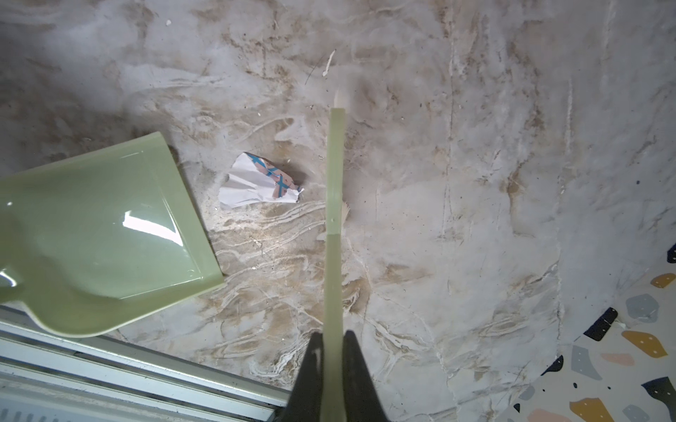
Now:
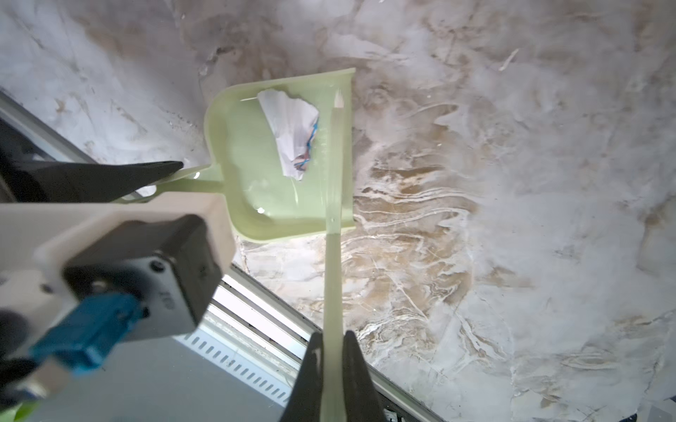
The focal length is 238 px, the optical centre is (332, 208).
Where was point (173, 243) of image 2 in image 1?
moved
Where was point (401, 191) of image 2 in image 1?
[266, 215]
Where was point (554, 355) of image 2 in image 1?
[470, 331]
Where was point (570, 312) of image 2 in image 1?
[471, 288]
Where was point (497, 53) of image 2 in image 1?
[314, 59]
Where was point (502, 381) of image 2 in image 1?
[433, 368]
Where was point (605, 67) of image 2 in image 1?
[423, 56]
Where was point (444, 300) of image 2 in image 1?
[349, 310]
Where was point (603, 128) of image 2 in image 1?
[441, 114]
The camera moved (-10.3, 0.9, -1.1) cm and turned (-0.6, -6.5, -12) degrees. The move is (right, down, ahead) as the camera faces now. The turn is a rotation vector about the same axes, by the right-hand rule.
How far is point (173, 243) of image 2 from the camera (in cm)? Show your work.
Match in image 1: it moved, so can't triangulate
Depth by eye ≈ 7.2 cm
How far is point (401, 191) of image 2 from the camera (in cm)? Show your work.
Match in image 1: (266, 215)
Lens distortion: small
Corrected for the turn = (266, 215) rotated by (0.6, 6.5, 12) degrees = (294, 202)
Shift in x = 294 − 401 = -107 px
Pixels from centre = 294 − 332 = -38 px
Depth = (focal length × move right − pixels from centre × move ahead) / shift = (238 × (-10.3) − (-38) × (-1.1)) / (-107) = (-2451.4 − 41.8) / (-107) = -2493.2 / (-107) = 23.3 cm
